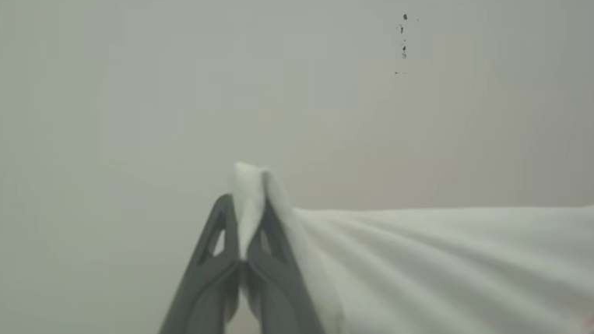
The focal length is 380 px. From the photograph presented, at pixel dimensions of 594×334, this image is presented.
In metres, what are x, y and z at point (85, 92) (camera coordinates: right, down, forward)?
(-0.216, -0.077, 0.370)

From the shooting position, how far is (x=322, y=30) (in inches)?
17.41

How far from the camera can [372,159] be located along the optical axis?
47.6cm

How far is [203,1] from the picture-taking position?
1.326ft

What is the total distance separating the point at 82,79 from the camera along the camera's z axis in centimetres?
37.0

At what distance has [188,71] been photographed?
15.78 inches

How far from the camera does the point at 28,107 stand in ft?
1.157

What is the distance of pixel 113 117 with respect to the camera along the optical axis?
1.238ft

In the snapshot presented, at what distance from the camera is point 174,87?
39.7 centimetres

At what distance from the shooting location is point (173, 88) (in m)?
0.397

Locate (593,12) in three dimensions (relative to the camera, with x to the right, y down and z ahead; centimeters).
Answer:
(37.0, -19.4, 50.6)

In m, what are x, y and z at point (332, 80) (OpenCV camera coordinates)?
(0.039, -0.100, 0.449)
